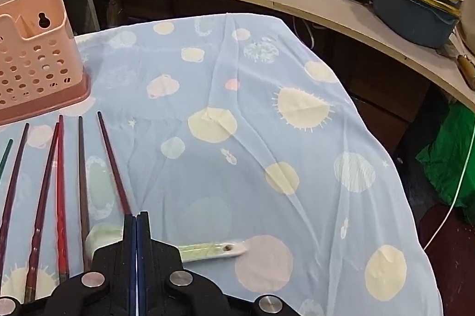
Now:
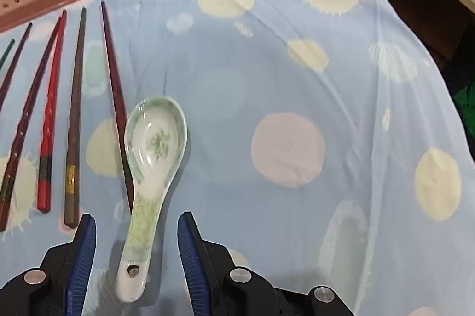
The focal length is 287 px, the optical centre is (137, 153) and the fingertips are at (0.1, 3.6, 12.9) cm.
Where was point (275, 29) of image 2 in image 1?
[255, 154]
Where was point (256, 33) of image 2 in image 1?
[239, 160]
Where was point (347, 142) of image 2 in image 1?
[310, 253]
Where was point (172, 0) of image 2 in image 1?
[164, 118]
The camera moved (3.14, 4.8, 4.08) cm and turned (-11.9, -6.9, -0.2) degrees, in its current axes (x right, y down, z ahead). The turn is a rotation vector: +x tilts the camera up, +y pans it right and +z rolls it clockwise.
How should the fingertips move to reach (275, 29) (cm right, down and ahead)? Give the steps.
In image 1: (255, 154)
Lens distortion: too large to triangulate
Estimated depth ~ 19.1 cm
Right of the camera ~ 10.8 cm
Down from the camera ~ -9.8 cm
From the fingertips = (right, down, depth) - fingertips = (10.8, -9.8, 19.1) - (0.1, 3.6, 12.9) = (10.7, -13.4, 6.2) cm
Between the fingers? no
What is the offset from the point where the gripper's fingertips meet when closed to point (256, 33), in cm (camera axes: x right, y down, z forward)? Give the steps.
In image 1: (239, 160)
Lens distortion: too large to triangulate
Estimated depth ~ 19.4 cm
Right of the camera ~ 9.2 cm
Down from the camera ~ -9.2 cm
From the fingertips = (right, down, depth) - fingertips = (9.2, -9.2, 19.4) - (0.1, 3.6, 12.9) = (9.1, -12.8, 6.5) cm
Between the fingers? no
